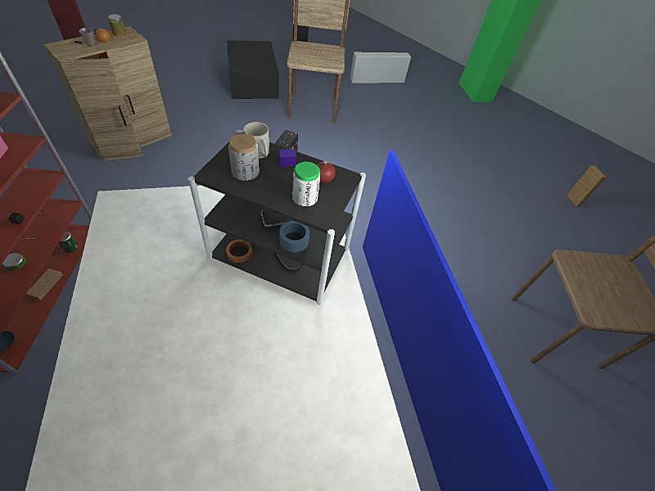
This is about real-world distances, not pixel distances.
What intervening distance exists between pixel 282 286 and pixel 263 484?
25.15 inches

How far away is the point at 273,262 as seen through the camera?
1484 mm

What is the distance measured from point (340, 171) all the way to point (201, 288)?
66.8 cm

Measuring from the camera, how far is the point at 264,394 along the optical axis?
1.184 metres

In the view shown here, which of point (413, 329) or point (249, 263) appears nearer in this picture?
point (249, 263)

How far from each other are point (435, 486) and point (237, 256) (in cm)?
128.3

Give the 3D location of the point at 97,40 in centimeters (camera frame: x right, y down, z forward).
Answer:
(-139.6, -124.2, 227.9)

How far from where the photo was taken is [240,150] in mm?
1095

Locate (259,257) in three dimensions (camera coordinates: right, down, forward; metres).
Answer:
(-0.271, 0.047, 1.492)

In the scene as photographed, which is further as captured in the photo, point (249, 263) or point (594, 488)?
point (594, 488)

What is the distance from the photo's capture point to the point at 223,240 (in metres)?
1.525

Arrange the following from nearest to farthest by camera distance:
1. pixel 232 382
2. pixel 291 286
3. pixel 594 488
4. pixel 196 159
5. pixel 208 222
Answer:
pixel 232 382 < pixel 208 222 < pixel 291 286 < pixel 594 488 < pixel 196 159

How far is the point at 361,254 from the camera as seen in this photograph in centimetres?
234.7

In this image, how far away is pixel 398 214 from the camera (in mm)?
1769

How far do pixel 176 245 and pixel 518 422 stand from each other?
1.325m

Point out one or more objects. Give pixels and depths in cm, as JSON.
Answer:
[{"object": "jar", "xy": [305, 183], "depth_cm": 106.5}, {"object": "mug", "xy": [260, 140], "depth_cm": 120.4}, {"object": "block", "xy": [287, 157], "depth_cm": 122.2}]

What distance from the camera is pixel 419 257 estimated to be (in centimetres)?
158.7

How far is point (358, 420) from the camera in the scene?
1.164 m
